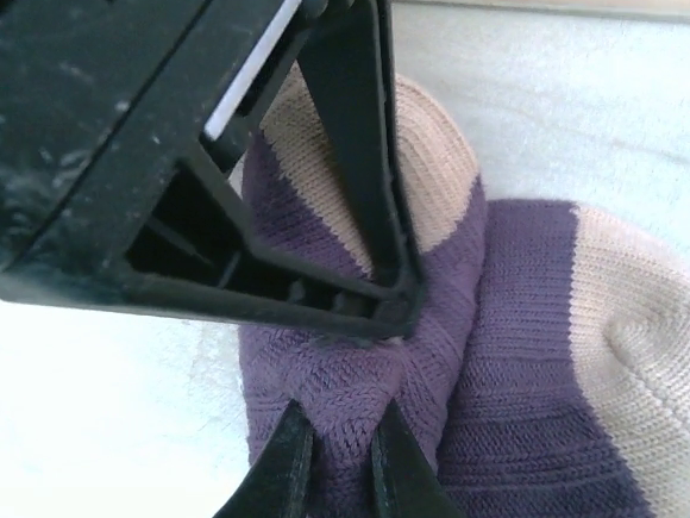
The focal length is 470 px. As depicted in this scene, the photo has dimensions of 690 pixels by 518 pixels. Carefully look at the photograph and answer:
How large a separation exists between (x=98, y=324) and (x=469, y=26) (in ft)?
0.534

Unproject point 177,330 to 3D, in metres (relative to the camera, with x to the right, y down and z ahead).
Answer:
(-0.053, 0.023, 0.147)

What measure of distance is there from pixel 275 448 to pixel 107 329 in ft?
0.352

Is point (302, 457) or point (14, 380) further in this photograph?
point (14, 380)

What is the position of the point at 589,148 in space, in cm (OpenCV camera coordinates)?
(7.2, -3.3, 14.0)

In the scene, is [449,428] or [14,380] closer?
[449,428]

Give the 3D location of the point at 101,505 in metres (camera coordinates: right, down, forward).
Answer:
(-0.071, 0.071, 0.132)

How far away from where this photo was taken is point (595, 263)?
10.8 centimetres

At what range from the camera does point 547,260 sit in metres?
0.113

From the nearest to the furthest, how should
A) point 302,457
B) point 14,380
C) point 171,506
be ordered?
point 302,457 < point 171,506 < point 14,380

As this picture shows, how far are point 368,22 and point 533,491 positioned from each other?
0.097m

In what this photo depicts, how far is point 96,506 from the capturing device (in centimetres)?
13.2

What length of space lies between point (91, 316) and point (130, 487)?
5.7 centimetres

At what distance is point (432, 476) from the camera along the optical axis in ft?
0.211

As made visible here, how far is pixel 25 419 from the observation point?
147mm

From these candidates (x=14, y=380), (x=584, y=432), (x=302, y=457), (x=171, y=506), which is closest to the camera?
(x=302, y=457)

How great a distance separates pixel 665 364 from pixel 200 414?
11.8 centimetres

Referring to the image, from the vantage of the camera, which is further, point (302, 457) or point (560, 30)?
point (560, 30)

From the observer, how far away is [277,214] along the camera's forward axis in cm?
9.0

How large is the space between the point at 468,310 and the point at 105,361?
115 millimetres

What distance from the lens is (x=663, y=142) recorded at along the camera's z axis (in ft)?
0.446

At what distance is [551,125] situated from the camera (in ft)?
0.476

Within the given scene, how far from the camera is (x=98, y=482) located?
0.135m
